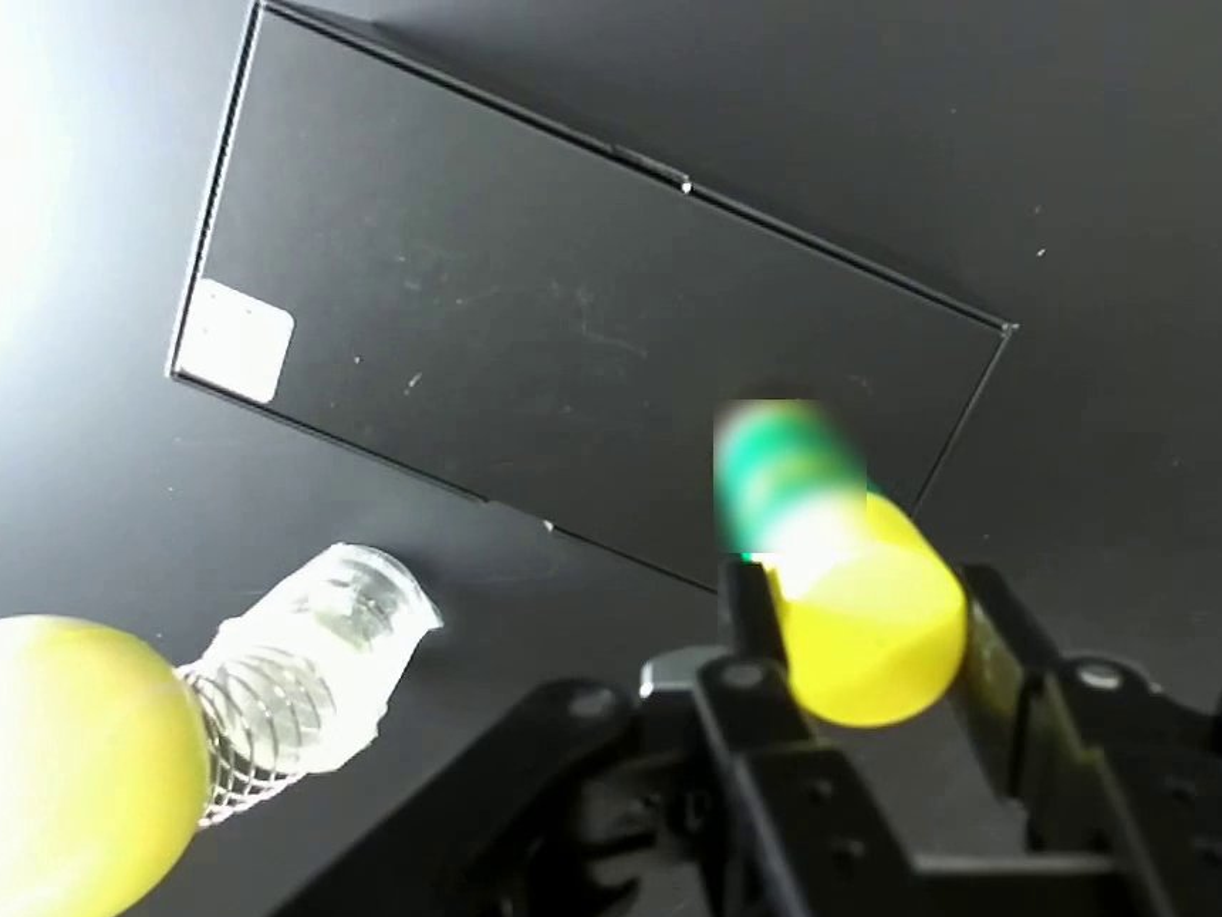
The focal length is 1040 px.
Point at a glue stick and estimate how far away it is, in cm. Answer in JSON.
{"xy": [841, 576], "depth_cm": 16.0}
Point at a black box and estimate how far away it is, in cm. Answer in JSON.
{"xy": [581, 297], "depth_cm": 26.4}
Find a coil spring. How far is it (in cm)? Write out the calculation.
Position in the image: (259, 717)
Edges: (251, 653), (271, 796)
Apparent span = √((271 - 251)² + (796 - 653)²) = 144 px
Real span ≈ 4.1 cm
Distance from the camera = focal length × real span / apparent span = 1040 × 4.1 / 144 = 29.6 cm
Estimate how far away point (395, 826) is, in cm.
9.9
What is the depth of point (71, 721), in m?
0.227
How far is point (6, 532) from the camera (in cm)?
38.9
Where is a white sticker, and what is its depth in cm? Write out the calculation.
Position in the image: (236, 337)
Edges: (184, 323), (283, 361)
Apparent span = √((283 - 184)² + (361 - 323)²) = 106 px
Real span ≈ 2.7 cm
Distance from the camera = focal length × real span / apparent span = 1040 × 2.7 / 106 = 26.5 cm
